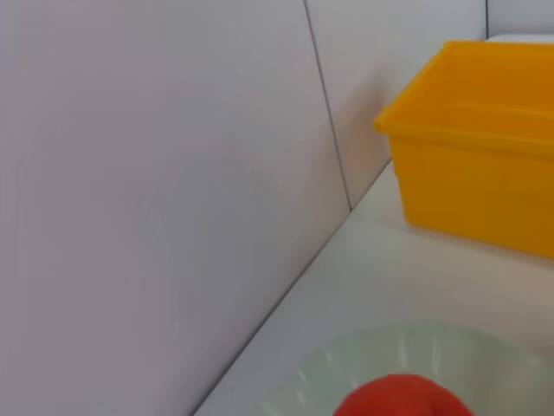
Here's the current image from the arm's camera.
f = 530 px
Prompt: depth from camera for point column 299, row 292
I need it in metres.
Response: 0.47 metres

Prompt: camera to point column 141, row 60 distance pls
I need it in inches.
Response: 12 inches

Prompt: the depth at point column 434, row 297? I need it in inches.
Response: 17 inches

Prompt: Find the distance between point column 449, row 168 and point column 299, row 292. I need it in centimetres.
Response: 17 centimetres

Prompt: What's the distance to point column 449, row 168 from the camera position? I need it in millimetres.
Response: 407 millimetres

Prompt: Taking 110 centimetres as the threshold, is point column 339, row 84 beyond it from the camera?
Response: no

